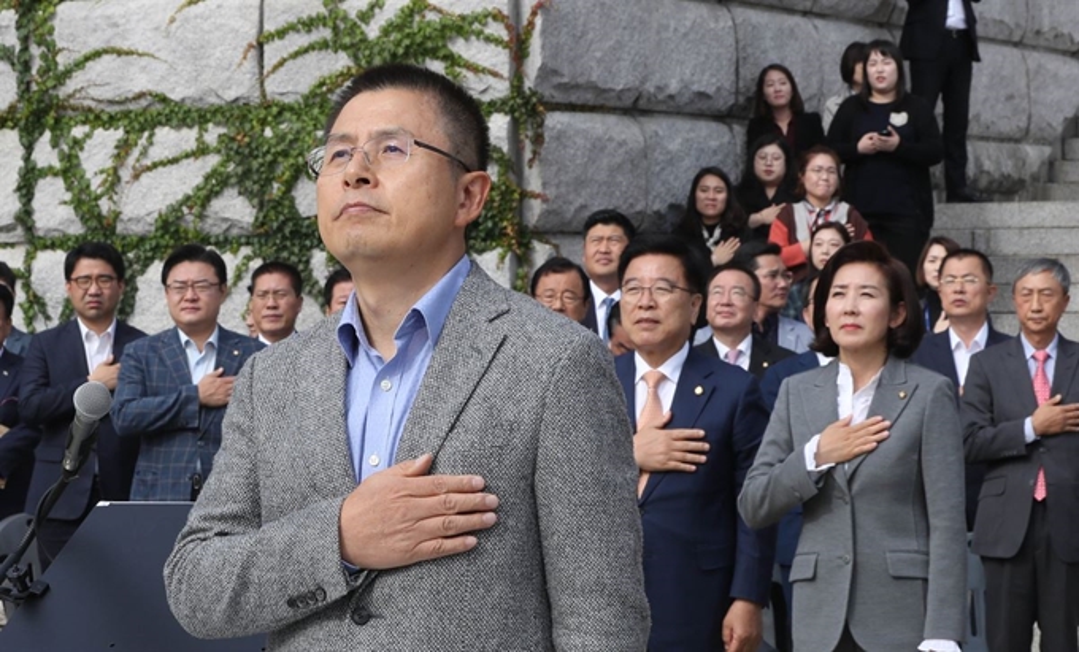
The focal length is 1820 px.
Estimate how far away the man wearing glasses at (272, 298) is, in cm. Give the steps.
Opposite edges: (273, 261), (273, 343)
Physical size across the view ≈ 38.0 cm
Size in pixels = 343 − 261 = 82 px
Depth = focal length × physical size / size in pixels = 1820 × 38.0 / 82 = 843.4 cm
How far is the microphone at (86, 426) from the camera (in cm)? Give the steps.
Opposite edges: (88, 381), (73, 475)
Physical size across the view ≈ 20.4 cm
Size in pixels = √((88 − 73)² + (475 − 381)²) = 95 px
Depth = focal length × physical size / size in pixels = 1820 × 20.4 / 95 = 390.8 cm
